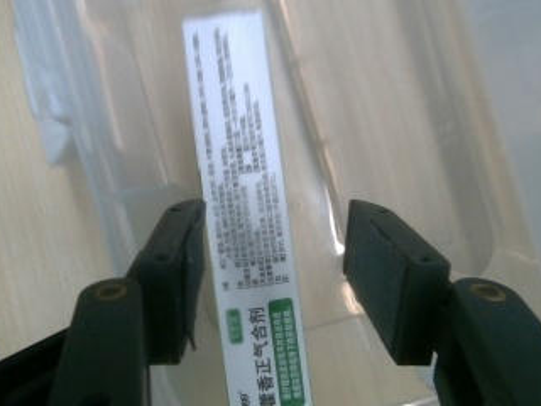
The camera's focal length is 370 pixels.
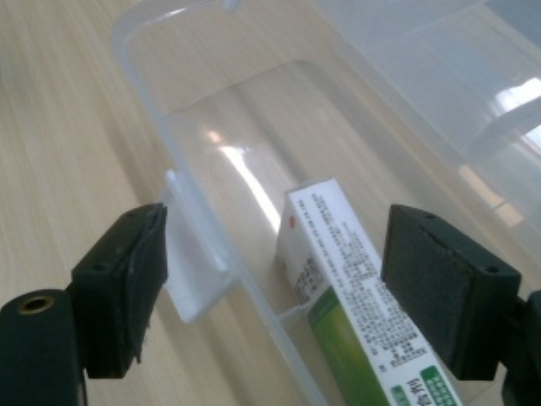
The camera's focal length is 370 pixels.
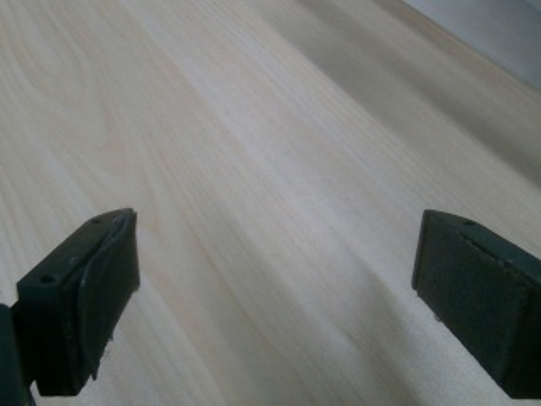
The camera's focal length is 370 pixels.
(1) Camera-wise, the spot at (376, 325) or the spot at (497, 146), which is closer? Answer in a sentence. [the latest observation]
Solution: Pretty sure it's the spot at (376, 325).
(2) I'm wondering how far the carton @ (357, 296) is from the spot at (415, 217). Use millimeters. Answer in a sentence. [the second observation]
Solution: They're about 84 mm apart.
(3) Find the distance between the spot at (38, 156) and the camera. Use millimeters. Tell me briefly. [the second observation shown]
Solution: Looks like 306 mm.
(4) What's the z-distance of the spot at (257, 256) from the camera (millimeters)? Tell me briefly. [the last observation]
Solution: 136 mm, roughly.
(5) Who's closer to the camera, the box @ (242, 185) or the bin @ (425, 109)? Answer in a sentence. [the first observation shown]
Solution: That's the box.
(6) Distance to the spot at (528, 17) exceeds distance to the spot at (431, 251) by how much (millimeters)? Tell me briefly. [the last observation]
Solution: Estimated 80 mm.
